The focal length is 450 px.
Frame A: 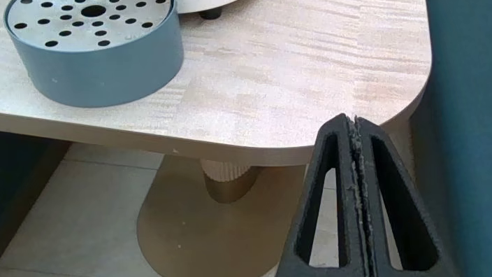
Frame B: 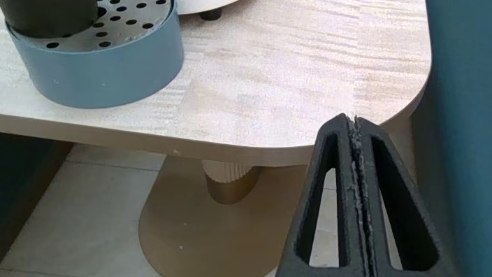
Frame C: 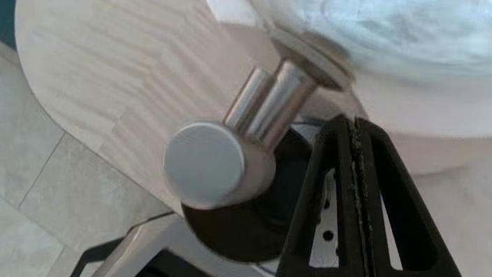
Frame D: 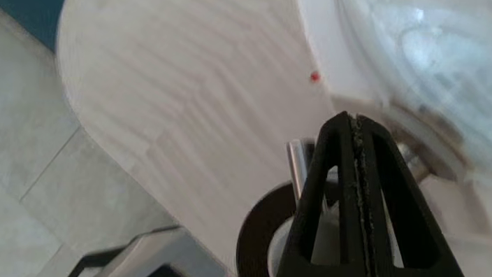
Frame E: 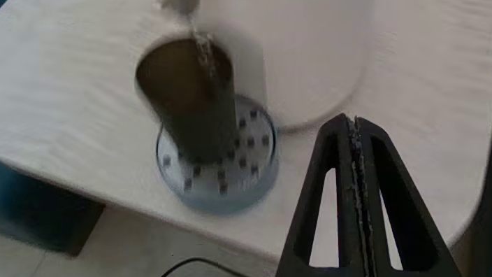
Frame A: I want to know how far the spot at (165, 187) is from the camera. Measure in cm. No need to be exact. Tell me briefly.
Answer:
Roughly 123 centimetres.
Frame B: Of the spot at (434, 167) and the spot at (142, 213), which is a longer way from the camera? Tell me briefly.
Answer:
the spot at (142, 213)
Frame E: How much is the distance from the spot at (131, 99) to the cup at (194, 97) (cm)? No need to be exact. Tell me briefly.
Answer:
Around 19 centimetres, point to point.
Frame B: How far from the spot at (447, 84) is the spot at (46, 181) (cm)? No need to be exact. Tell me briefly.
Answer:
About 100 centimetres.
